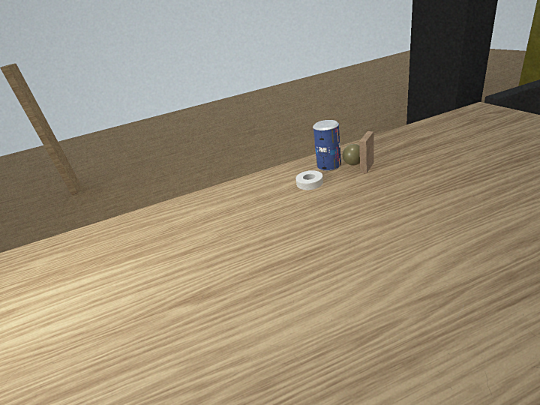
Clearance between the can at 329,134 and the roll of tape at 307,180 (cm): 3.4
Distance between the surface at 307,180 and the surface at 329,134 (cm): 12.9
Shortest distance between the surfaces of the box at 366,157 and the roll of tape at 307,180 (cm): 9.8
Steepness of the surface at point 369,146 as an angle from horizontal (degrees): 90
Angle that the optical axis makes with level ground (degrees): 31
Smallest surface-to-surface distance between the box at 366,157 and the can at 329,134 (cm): 6.1
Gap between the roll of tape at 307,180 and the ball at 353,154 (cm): 8.3
